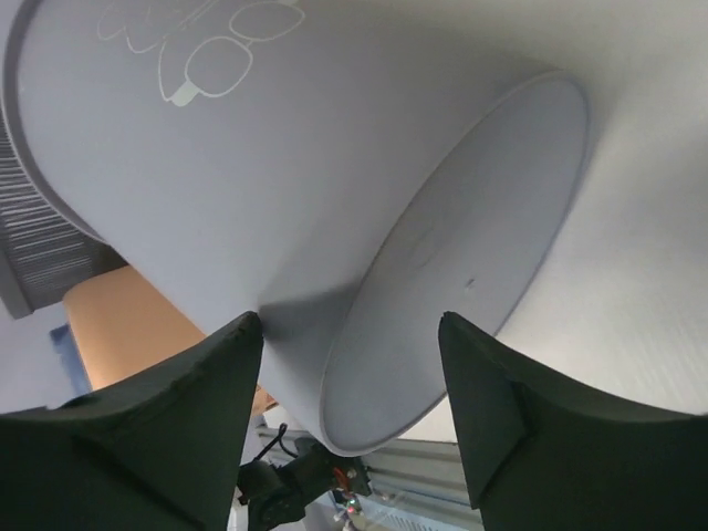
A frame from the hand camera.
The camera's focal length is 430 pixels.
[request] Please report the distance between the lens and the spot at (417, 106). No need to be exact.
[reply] 0.12 m.
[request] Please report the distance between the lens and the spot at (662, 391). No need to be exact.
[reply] 0.23 m.
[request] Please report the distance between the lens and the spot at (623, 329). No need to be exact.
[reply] 0.24 m.
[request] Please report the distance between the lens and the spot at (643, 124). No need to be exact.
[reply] 0.20 m.
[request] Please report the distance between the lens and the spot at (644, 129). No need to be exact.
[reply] 0.21 m.
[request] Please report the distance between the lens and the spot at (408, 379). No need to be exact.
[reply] 0.21 m.
